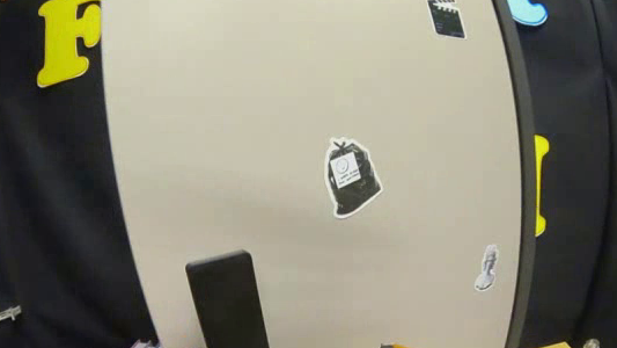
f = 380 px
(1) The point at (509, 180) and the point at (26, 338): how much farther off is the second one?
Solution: 428 mm.
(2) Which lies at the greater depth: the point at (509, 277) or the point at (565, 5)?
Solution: The point at (565, 5).
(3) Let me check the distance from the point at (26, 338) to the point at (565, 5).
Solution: 1936 mm.
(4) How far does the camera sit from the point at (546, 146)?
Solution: 877 mm.
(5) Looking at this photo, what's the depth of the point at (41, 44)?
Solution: 816 mm.
